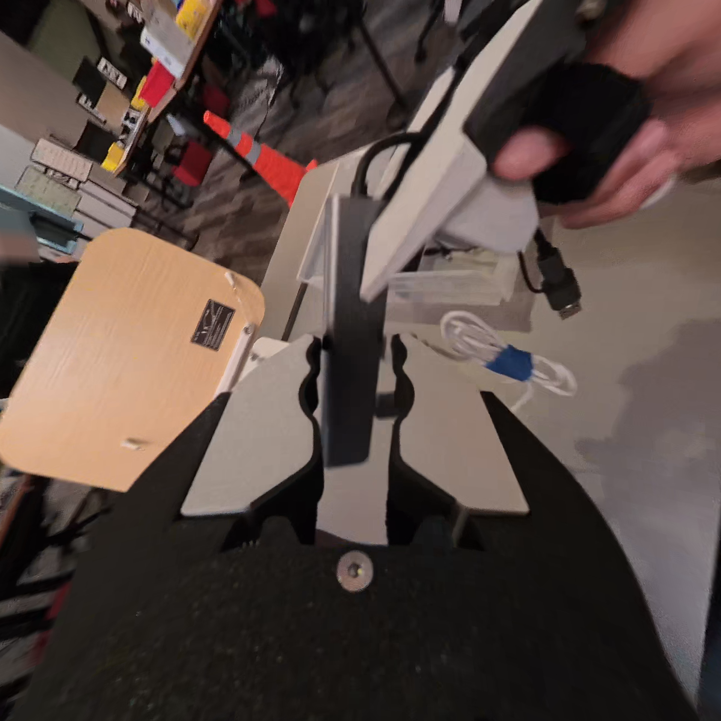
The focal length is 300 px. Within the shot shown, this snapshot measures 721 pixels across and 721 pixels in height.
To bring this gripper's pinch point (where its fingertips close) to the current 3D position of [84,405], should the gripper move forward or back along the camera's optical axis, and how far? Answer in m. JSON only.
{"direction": "forward", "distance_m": 0.255}

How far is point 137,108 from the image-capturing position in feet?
11.063

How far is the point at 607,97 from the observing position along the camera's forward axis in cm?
8.8

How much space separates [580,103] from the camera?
0.090 meters

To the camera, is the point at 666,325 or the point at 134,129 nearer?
the point at 666,325

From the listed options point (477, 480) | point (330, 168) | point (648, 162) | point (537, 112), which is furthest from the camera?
point (330, 168)

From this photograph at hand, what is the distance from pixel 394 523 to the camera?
361 millimetres

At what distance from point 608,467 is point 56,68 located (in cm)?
797.8

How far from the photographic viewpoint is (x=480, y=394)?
0.092 meters

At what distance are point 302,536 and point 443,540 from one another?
1.339 feet

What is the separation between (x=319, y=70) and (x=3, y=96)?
5.289m

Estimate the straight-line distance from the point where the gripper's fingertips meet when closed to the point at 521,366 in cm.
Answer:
11.0

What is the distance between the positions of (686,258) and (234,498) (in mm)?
407

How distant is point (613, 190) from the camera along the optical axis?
13.2 centimetres

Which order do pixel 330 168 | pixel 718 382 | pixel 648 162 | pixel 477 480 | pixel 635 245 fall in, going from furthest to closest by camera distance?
pixel 330 168 > pixel 635 245 > pixel 718 382 > pixel 648 162 > pixel 477 480

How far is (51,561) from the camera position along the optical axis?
2.351 metres

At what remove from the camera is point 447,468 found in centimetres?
7.0

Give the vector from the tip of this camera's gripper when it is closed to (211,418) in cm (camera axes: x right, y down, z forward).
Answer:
(-3.9, 2.6, -6.0)

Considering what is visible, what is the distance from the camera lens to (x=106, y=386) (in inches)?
16.01

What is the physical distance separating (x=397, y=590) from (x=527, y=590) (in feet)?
0.066

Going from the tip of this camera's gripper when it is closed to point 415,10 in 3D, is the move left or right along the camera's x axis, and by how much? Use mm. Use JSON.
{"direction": "right", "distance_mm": 354}

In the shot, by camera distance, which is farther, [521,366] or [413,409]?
[521,366]

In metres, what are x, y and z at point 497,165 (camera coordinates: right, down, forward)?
(0.047, -0.067, 0.105)

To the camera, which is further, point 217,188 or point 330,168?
point 217,188

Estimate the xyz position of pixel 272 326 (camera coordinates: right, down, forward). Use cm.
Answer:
(-18.9, -7.3, 65.3)

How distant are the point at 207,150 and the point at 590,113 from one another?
15.878ft

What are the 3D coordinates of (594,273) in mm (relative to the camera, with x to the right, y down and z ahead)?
(246, -92, 318)
